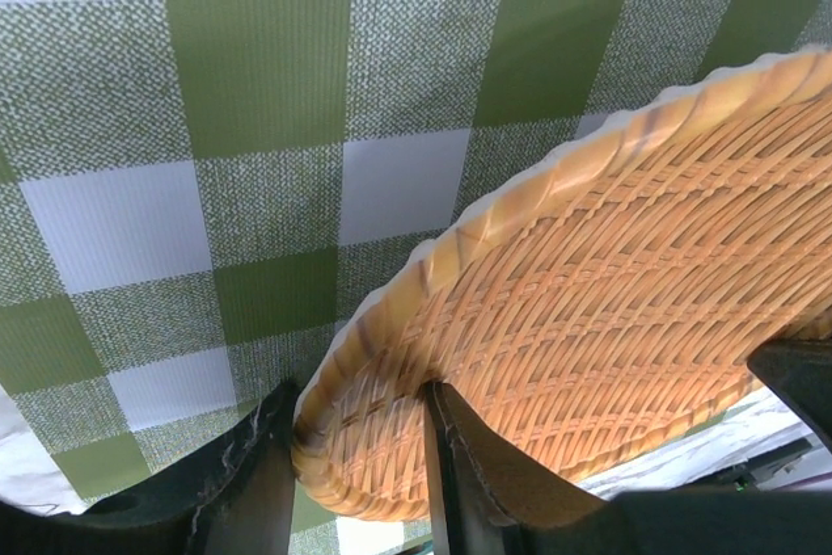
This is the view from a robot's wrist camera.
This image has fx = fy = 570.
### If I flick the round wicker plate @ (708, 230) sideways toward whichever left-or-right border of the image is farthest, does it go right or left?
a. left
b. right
a

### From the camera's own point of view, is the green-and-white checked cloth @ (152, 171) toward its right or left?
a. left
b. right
a

